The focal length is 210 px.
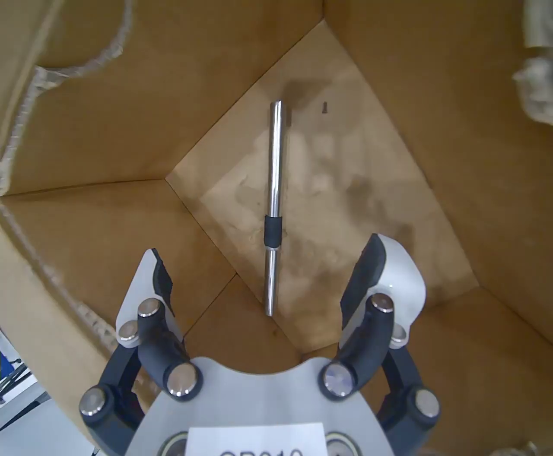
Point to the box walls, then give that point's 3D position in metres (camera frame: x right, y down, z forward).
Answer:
(109, 216), at (-0.137, -0.009, 0.171)

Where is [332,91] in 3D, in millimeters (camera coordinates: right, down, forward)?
(53, -120, 179)

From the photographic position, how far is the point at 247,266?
0.831 ft

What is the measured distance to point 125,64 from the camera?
10.2cm

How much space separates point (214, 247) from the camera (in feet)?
0.832

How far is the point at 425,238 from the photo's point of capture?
195 millimetres

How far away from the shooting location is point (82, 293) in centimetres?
12.8

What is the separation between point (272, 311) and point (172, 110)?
22.3 cm

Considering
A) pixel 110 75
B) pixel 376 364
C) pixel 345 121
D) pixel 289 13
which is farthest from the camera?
pixel 345 121

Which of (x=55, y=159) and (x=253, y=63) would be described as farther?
(x=253, y=63)

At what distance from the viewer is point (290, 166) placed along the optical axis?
208 mm

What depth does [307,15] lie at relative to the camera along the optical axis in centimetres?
14.9

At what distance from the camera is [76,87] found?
95 mm

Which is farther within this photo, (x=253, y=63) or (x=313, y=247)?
(x=313, y=247)

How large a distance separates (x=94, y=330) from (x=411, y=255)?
0.262 m

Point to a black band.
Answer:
(273, 232)

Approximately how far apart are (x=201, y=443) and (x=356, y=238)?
0.198 metres

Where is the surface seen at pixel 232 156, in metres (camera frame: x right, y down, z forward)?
(-0.043, -0.074, 0.219)

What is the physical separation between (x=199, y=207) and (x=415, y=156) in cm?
22.4
